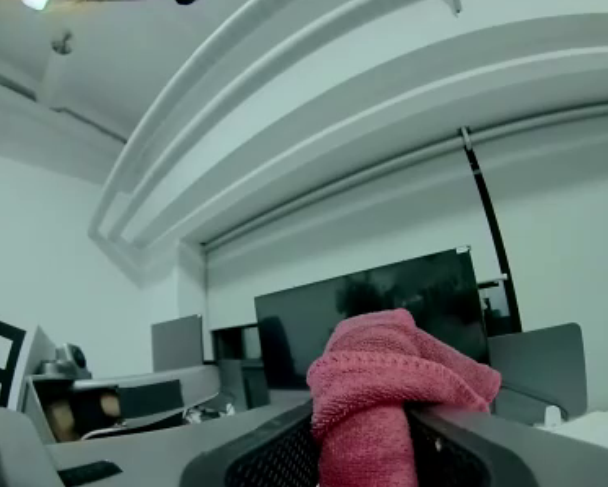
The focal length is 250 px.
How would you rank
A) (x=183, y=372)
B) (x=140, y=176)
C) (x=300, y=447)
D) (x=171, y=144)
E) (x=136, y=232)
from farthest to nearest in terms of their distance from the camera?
1. (x=136, y=232)
2. (x=140, y=176)
3. (x=171, y=144)
4. (x=183, y=372)
5. (x=300, y=447)

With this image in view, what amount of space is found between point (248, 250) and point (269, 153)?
1.907ft

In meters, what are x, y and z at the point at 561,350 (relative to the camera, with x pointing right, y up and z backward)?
(0.554, -0.223, -0.322)

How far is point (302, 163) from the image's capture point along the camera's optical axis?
1085 mm

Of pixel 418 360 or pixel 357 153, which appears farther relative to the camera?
pixel 357 153

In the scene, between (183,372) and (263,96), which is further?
(263,96)

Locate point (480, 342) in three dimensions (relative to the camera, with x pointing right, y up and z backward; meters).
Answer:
(0.324, -0.182, -0.360)

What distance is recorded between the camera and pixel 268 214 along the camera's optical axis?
4.691ft

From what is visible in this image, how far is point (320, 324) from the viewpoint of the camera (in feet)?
1.923

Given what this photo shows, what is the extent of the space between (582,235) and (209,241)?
2.045 m

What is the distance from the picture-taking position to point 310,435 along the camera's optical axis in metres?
0.079

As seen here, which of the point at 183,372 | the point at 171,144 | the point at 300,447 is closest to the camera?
the point at 300,447

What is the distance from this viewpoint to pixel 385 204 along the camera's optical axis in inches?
39.97

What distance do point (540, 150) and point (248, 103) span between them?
118.8 cm

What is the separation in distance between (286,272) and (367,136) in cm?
76.1

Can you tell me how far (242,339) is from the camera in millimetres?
1604

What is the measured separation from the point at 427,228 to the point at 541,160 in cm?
52.0

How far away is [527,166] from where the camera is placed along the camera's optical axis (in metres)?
0.669

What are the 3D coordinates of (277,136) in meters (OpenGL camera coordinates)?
(-0.134, 0.512, -1.171)

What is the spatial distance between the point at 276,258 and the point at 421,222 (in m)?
0.780

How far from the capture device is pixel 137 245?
2.195m

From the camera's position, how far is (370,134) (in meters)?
0.910

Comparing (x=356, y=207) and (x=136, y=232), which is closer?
(x=356, y=207)
